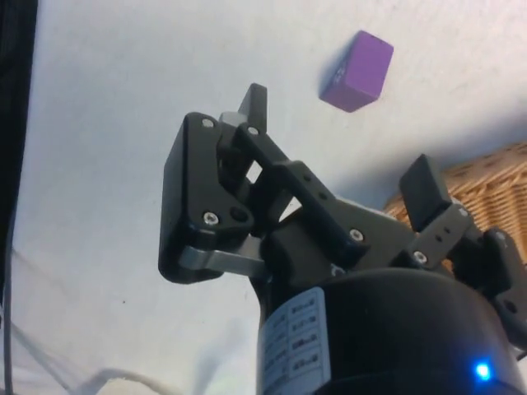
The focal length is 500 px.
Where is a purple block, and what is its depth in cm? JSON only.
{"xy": [356, 85], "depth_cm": 35.5}
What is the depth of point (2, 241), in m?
0.49
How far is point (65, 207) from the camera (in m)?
0.46
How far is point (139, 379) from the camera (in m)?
0.63
